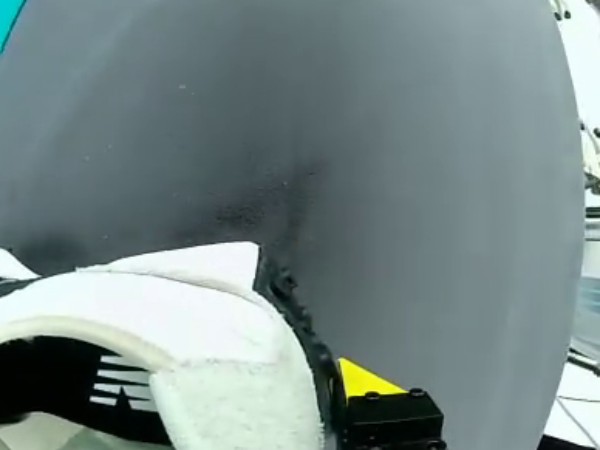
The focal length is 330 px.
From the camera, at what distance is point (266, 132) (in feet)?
0.737

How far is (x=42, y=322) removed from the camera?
6.3 centimetres

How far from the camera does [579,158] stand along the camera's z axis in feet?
0.931

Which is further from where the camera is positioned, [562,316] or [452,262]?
[562,316]

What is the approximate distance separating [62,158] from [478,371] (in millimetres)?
404

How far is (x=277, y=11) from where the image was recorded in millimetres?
227

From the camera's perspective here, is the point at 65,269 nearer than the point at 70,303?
No

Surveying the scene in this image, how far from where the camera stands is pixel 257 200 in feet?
0.733

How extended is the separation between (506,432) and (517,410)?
0.030m

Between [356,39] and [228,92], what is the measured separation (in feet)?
0.377

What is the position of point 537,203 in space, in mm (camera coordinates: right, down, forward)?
(239, -24, 267)

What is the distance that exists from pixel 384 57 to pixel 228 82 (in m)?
0.129

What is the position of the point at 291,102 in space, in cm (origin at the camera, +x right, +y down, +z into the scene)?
(-0.7, -8.9, 22.8)

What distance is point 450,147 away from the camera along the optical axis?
9.82 inches

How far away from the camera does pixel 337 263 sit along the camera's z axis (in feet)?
0.763

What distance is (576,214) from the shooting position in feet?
0.917

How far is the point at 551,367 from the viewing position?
0.274 metres

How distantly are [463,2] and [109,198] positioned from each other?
1.264 ft

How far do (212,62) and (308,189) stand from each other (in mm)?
121

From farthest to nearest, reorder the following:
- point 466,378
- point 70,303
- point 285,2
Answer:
1. point 466,378
2. point 285,2
3. point 70,303

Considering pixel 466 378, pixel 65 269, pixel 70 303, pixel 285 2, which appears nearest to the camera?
pixel 70 303

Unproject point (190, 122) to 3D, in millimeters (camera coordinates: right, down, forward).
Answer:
(-78, -73, 216)
